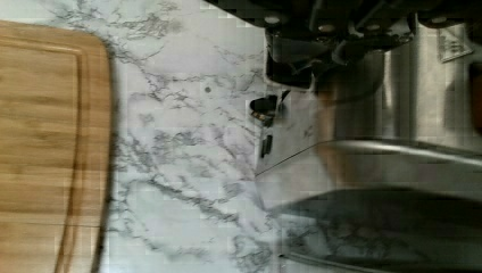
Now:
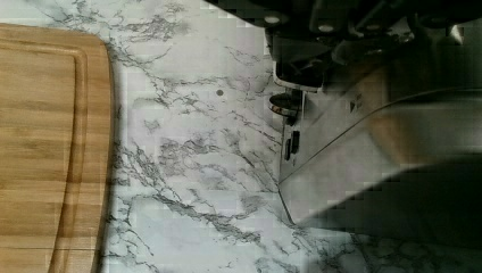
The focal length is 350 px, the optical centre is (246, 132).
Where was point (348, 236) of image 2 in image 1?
[312, 219]
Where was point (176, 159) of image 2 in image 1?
[168, 150]
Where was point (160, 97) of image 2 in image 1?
[154, 92]
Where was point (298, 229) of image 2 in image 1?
[271, 212]
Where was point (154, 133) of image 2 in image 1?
[148, 126]
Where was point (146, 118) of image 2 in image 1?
[141, 112]
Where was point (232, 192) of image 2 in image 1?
[216, 180]
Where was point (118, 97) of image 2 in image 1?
[116, 92]
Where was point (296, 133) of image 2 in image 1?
[269, 137]
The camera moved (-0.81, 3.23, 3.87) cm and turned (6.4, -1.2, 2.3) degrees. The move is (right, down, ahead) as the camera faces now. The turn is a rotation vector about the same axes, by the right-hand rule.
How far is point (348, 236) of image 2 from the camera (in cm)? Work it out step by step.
Same point in image 1: (312, 219)
Lens distortion: small
Without the rotation = (312, 219) rotated by (-6.4, 1.2, -2.3) degrees = (326, 259)
Disparity in y = 259 - 236 = 23 px
Pixels from centre = 259 - 132 = 127 px
Depth = (focal length · move down - pixels from centre · move ahead) / disparity = (350 · 3.23 - 127 · 3.87) / 23 = (1130.5 - 491.49) / 23 = 639.01 / 23 = 27.8 cm
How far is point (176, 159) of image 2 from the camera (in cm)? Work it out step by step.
Same point in image 1: (168, 150)
Lens distortion: small
Without the rotation = (168, 150) rotated by (-6.4, 1.2, -2.3) degrees = (176, 192)
Disparity in y = 192 - 159 = 33 px
Pixels from centre = 192 - 132 = 60 px
Depth = (focal length · move down - pixels from centre · move ahead) / disparity = (350 · 3.23 - 60 · 3.87) / 33 = (1130.5 - 232.2) / 33 = 898.3 / 33 = 27.2 cm
